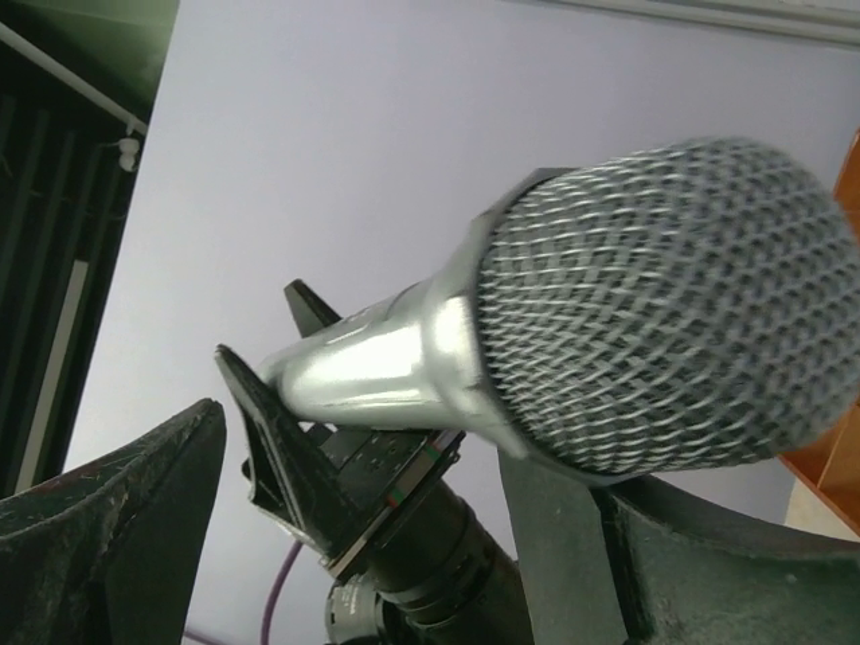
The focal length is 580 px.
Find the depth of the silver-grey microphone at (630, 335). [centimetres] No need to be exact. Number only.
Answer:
6
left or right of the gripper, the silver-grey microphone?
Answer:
right
